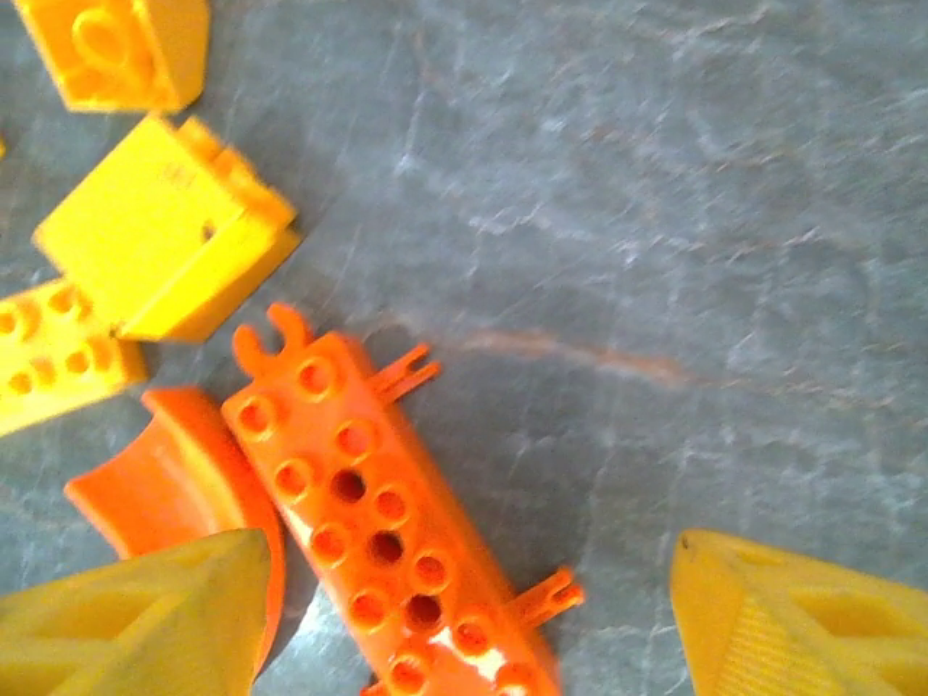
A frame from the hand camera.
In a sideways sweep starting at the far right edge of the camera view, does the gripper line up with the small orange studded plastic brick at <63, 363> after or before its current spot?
After
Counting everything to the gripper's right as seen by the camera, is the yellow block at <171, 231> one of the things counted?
No
